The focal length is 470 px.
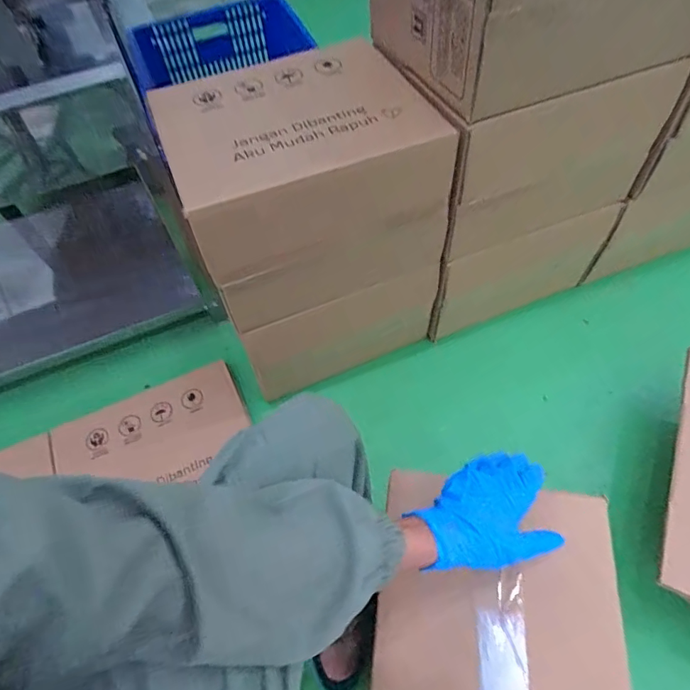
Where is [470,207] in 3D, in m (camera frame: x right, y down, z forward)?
(0.196, -0.215, 0.737)

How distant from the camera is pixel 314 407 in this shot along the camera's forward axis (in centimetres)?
46.3

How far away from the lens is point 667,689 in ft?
2.37

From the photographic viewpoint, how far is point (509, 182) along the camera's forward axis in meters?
0.72

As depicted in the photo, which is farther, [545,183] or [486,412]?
[486,412]

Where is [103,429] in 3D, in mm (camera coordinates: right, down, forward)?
(-488, 170, 958)

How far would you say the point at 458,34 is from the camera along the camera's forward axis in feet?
1.83

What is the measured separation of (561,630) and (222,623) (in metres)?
0.37

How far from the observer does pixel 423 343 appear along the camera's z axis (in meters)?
1.03

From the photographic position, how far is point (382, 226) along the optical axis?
0.70 m

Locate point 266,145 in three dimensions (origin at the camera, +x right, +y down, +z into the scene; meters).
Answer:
(-0.102, -0.258, 0.607)

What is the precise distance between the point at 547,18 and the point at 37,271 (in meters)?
1.46

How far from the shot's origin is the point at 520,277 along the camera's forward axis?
0.96 meters

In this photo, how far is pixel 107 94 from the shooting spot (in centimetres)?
62.3

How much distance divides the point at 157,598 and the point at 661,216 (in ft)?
3.71

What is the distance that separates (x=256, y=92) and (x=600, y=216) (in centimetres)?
65.6

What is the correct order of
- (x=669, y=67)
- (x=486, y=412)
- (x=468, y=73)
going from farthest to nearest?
(x=486, y=412)
(x=669, y=67)
(x=468, y=73)

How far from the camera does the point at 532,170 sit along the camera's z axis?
2.365 feet

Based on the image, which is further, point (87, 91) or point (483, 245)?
point (483, 245)

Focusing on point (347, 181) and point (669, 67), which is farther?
point (669, 67)

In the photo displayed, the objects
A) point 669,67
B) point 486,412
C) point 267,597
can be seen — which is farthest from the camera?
point 486,412

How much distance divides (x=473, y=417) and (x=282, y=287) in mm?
531

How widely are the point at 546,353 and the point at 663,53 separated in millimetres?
544
